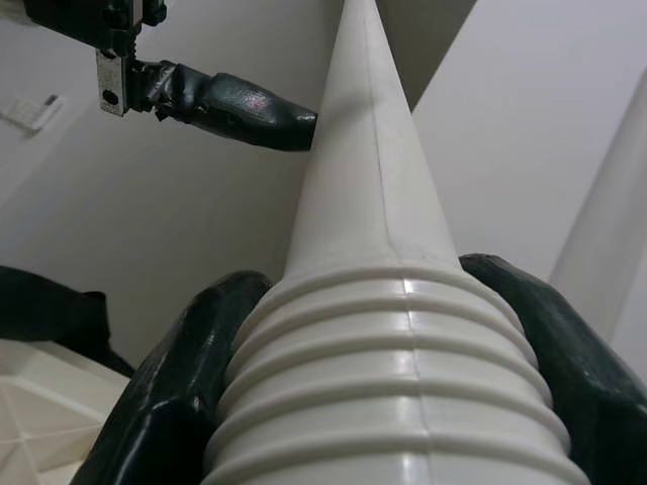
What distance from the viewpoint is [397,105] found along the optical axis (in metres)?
0.106

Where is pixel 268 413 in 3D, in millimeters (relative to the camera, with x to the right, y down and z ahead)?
(-8, 25, 58)

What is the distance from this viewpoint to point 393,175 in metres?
0.080

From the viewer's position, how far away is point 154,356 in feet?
0.218

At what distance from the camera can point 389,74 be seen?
4.72 inches

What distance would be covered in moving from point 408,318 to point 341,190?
0.100ft

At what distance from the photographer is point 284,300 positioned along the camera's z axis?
0.062 metres

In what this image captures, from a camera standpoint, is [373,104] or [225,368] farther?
[373,104]

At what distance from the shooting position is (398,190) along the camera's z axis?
77 mm

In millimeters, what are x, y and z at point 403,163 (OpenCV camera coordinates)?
(17, -15, 85)

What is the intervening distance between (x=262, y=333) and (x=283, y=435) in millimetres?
14

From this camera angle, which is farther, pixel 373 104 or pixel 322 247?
pixel 373 104

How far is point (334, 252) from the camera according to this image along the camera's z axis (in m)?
0.068

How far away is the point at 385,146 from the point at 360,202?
0.020m

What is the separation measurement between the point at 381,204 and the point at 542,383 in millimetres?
37

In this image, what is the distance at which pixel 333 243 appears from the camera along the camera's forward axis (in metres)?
0.069

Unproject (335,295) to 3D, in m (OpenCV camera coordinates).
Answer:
(0.002, 0.008, 0.059)

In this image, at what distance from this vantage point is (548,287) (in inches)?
2.94

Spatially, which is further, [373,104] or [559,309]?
[373,104]

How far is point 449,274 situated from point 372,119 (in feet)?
0.159

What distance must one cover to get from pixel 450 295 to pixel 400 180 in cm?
2.8
